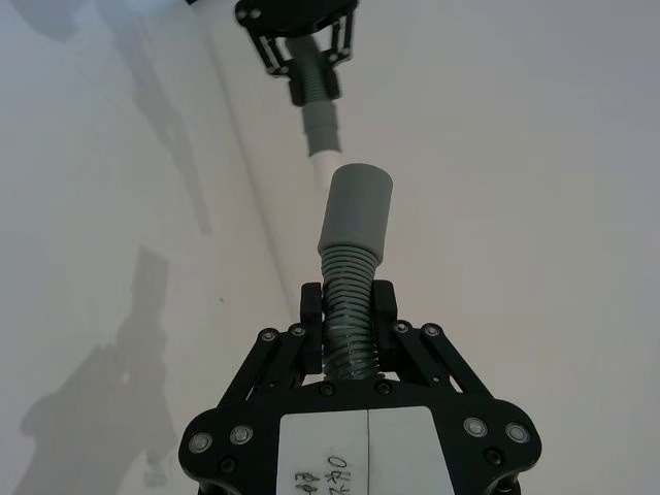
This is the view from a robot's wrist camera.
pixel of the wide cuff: 356,212
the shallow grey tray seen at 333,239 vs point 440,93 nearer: Not in view
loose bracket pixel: No loose bracket in this image
